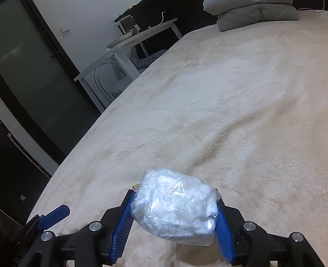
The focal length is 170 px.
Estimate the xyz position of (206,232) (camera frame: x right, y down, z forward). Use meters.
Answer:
(0.024, 0.055, 0.082)

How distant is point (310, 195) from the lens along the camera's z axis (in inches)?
4.68

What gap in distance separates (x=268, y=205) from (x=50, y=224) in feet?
0.92

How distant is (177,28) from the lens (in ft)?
5.16

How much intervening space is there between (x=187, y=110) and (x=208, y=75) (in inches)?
7.01

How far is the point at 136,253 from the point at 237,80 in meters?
0.39

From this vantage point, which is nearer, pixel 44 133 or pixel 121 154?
pixel 121 154

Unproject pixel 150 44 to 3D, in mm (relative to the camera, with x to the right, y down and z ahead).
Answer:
(-158, -1043, 1803)

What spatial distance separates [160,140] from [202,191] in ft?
0.73

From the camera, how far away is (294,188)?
0.447 feet

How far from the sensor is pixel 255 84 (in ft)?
1.02

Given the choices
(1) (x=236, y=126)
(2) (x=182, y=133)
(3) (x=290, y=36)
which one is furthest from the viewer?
(3) (x=290, y=36)

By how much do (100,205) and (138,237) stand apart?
105 mm

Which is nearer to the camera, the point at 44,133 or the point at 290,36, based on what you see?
the point at 290,36

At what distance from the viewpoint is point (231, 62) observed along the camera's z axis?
466 mm

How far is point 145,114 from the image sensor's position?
450 millimetres

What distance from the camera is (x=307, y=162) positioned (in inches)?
5.68

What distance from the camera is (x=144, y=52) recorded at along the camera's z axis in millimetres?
1898

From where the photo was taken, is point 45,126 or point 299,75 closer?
point 299,75

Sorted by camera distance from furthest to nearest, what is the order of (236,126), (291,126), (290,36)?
(290,36), (236,126), (291,126)

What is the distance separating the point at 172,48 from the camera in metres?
1.15

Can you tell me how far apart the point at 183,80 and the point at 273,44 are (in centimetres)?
35.8

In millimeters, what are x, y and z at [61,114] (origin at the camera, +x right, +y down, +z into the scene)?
(-864, -177, 1262)
